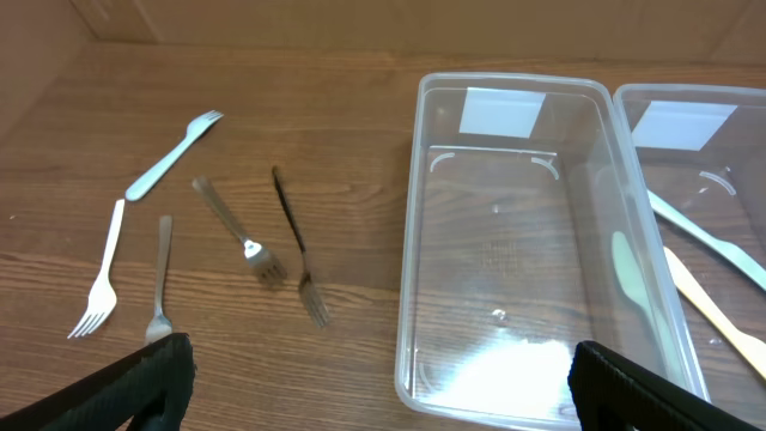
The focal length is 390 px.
To get my fingers lined up with the metal fork at (265, 263), which way and how far do I move sideways?
Answer:
Left by 12.0 cm
Measure the sideways offset of the white plastic utensil at (746, 343) from the jaws.
Answer:
Right by 31.4 cm
the depth at the metal fork at (265, 263)?
Answer:
39.3 cm
Need depth of the white plastic utensil at (746, 343) from the camera.
Answer:
33.4 cm
